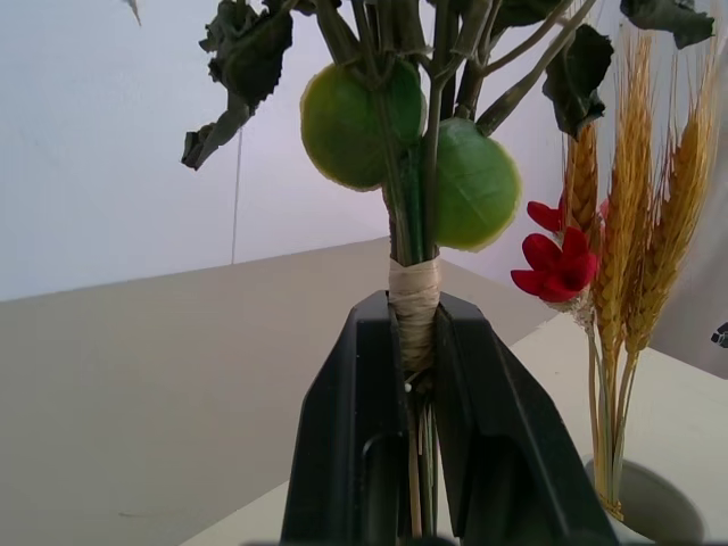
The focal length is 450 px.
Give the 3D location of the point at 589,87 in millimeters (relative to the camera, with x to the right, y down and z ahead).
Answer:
(53, -44, 104)

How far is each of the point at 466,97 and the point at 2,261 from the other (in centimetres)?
56.4

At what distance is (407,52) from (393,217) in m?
0.028

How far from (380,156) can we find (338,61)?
0.019 meters

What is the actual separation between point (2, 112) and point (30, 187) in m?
0.076

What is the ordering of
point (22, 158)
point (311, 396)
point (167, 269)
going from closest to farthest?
point (311, 396) → point (22, 158) → point (167, 269)

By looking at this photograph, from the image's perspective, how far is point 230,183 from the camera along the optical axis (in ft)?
2.101

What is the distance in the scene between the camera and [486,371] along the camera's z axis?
0.224 feet

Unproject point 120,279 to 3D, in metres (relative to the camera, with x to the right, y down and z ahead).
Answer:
(-0.315, 0.005, 0.573)

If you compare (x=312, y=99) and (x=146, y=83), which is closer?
(x=312, y=99)

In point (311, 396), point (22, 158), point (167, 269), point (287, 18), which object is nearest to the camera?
point (311, 396)

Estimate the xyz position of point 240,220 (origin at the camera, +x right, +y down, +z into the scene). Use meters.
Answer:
(-0.188, -0.083, 0.678)

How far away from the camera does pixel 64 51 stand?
44.5cm

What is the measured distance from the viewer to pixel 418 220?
8.0 centimetres

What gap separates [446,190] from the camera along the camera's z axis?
3.16 inches

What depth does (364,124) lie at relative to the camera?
8.0cm

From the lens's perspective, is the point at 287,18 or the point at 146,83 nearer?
the point at 287,18

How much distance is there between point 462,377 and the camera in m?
0.068

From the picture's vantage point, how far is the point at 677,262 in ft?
0.541

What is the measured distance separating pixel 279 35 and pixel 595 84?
0.074 m

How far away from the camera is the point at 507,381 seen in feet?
0.220

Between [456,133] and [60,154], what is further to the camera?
[60,154]
